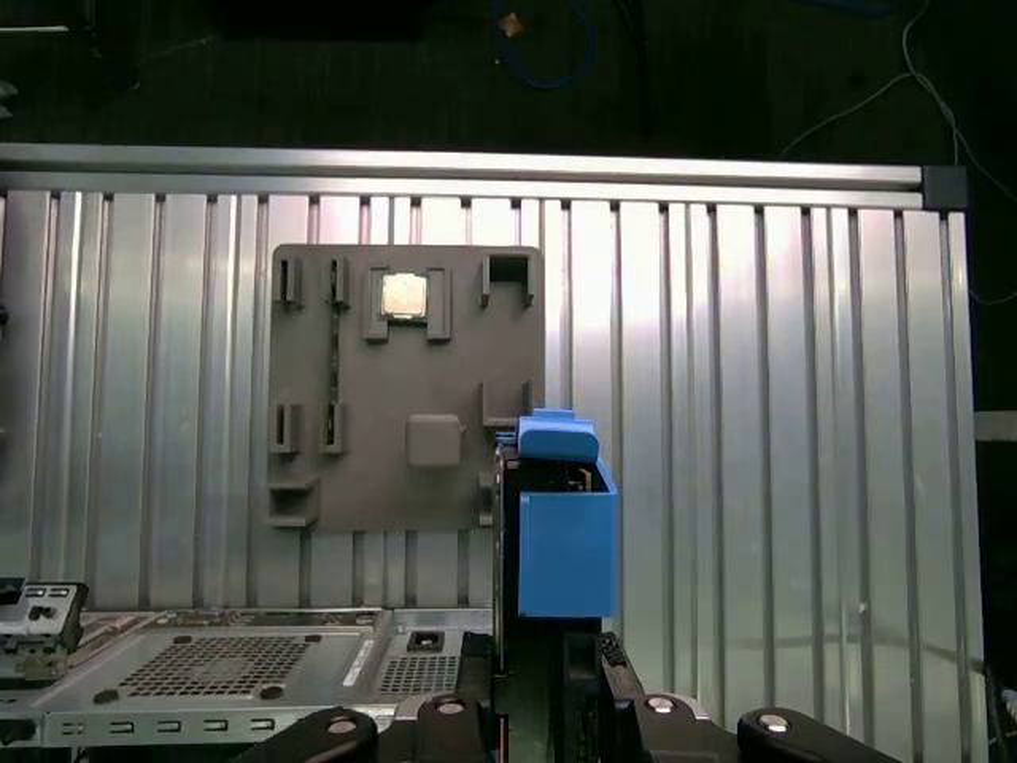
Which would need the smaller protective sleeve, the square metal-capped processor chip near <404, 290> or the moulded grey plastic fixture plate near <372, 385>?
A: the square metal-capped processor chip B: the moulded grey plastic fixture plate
A

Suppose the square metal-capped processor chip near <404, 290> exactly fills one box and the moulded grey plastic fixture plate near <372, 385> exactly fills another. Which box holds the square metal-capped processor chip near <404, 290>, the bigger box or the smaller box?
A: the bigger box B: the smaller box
B

